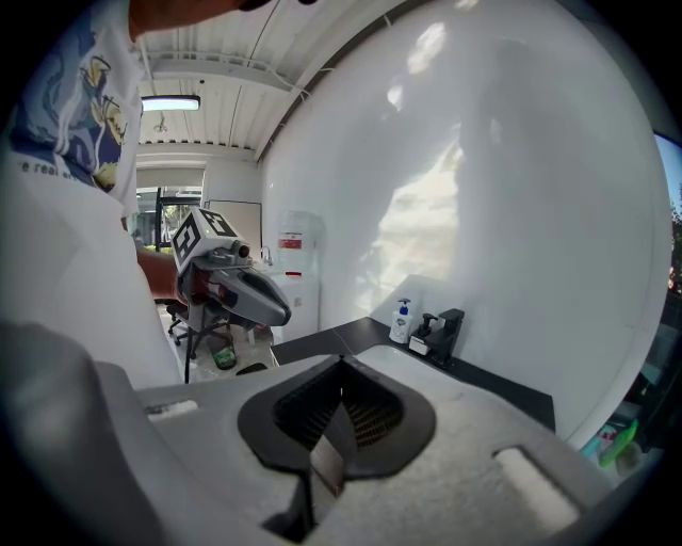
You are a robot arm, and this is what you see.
Query: Farther one, the surface at (x=270, y=243) or the surface at (x=478, y=278)?
Result: The surface at (x=270, y=243)
Query: Farther one, the surface at (x=372, y=289) or the surface at (x=288, y=268)?
Result: The surface at (x=288, y=268)
Query: Farther one, the surface at (x=363, y=159) or the surface at (x=328, y=198)?
Result: The surface at (x=328, y=198)
Query: Depth estimate for the surface at (x=357, y=287), please.
Result: 78.8 cm
Query: Measure the surface at (x=478, y=278) to the surface at (x=328, y=198), straight line.
Result: 85.2 cm
Query: The surface at (x=270, y=243) to the surface at (x=288, y=268), how far?
Result: 126.3 cm
